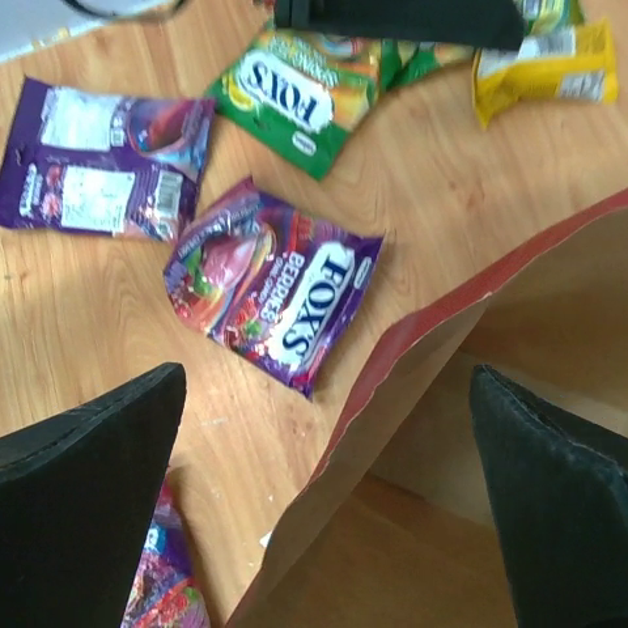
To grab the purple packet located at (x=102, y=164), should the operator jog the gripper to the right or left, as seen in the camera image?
left

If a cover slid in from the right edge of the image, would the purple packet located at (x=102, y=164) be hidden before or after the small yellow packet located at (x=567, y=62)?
after

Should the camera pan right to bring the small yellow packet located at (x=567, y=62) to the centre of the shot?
yes

